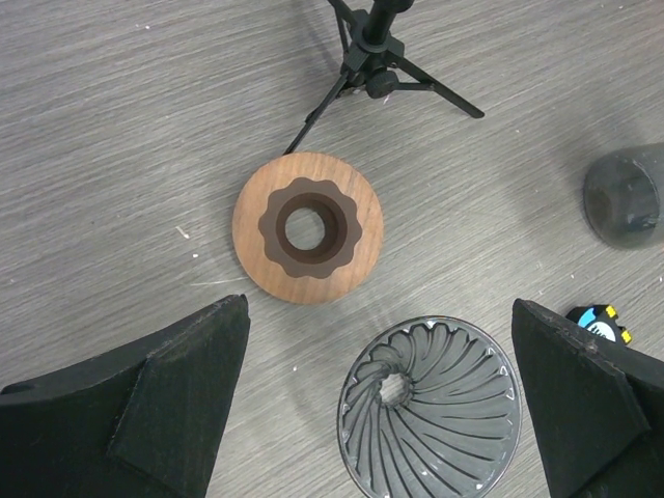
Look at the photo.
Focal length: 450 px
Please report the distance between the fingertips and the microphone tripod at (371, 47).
188 millimeters.
